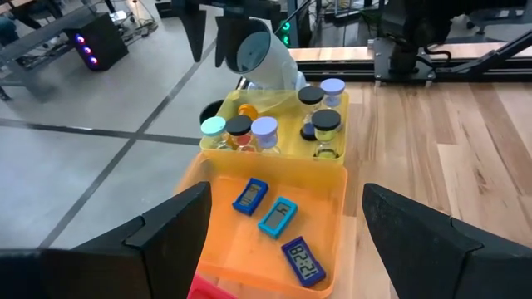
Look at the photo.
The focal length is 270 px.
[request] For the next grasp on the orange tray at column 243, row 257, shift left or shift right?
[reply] Left.
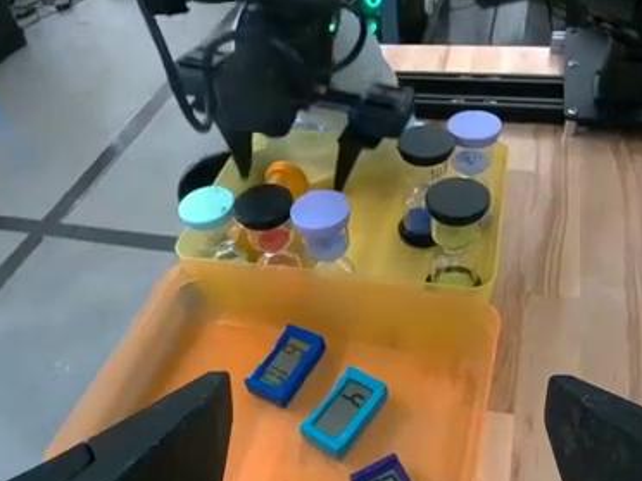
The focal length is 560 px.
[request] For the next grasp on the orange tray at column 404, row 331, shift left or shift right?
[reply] Right.
